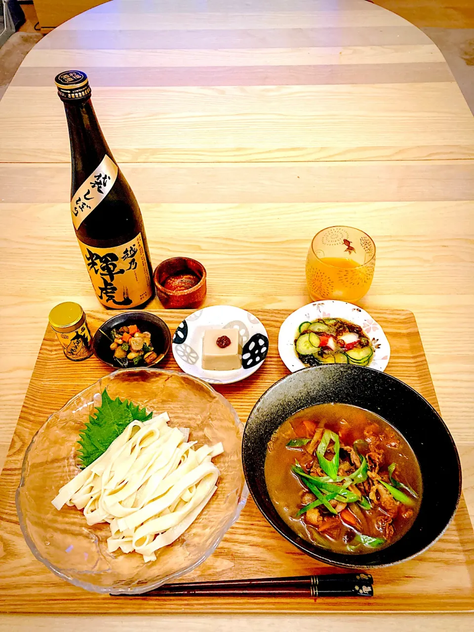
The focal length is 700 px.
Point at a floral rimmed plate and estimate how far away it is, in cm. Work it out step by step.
Location: (331, 312)
Opposite edges: (280, 330), (384, 334)
Size in the image = √((384 - 280)² + (334 - 330)²) = 104 px
Actual size ≈ 11.3 cm
Distance = focal length · actual size / size in the image = 700 · 11.3 / 104 = 76.1 cm
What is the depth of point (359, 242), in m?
0.811
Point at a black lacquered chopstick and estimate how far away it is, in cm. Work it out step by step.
Location: (273, 588)
Opposite edges: (133, 595), (372, 582)
Size in the image = √((372 - 133)² + (595 - 582)²) = 239 px
Actual size ≈ 20.3 cm
Distance = focal length · actual size / size in the image = 700 · 20.3 / 239 = 59.5 cm
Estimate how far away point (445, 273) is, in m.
0.850
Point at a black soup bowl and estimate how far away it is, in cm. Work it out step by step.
Location: (382, 406)
Opposite edges: (263, 394), (456, 506)
Size in the image = √((456 - 263)² + (506 - 394)²) = 223 px
Actual size ≈ 19.8 cm
Distance = focal length · actual size / size in the image = 700 · 19.8 / 223 = 62.2 cm
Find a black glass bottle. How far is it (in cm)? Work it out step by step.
Location: (104, 205)
Opposite edges: (68, 70), (129, 307)
Size in the image = √((129 - 68)² + (307 - 70)²) = 245 px
Actual size ≈ 25.8 cm
Distance = focal length · actual size / size in the image = 700 · 25.8 / 245 = 73.7 cm
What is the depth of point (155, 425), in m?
0.657
